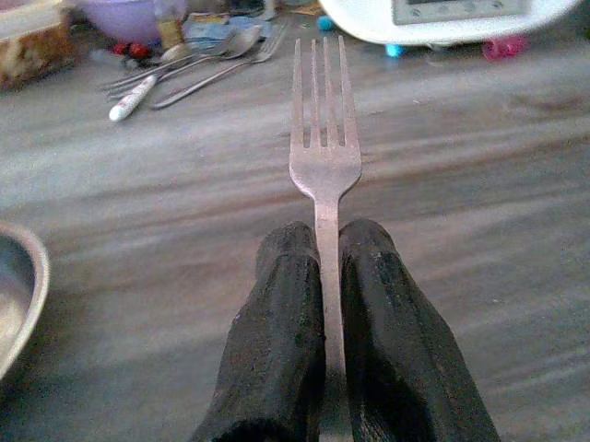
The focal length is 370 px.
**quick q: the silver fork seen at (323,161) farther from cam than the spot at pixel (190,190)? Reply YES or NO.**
NO

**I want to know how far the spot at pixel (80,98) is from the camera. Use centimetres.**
roughly 35.7 centimetres

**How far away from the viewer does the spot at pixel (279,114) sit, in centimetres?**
roughly 29.2 centimetres

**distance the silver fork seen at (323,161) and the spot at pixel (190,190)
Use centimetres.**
roughly 13.0 centimetres

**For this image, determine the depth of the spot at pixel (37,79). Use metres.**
roughly 0.408 metres

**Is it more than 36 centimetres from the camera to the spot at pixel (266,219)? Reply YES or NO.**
NO

